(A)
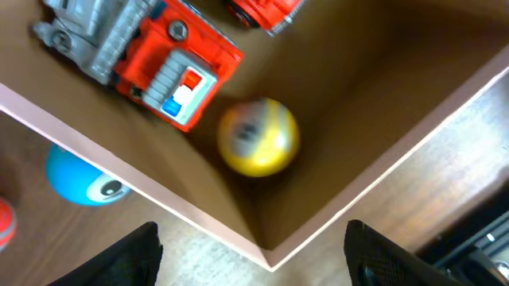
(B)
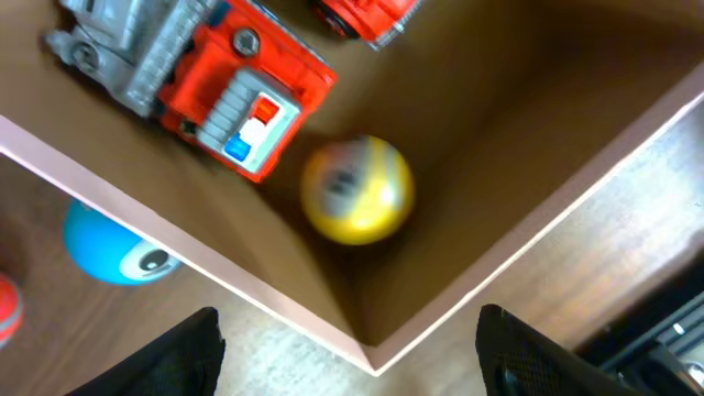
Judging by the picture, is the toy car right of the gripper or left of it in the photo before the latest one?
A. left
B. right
A
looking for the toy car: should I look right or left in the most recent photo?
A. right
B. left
B
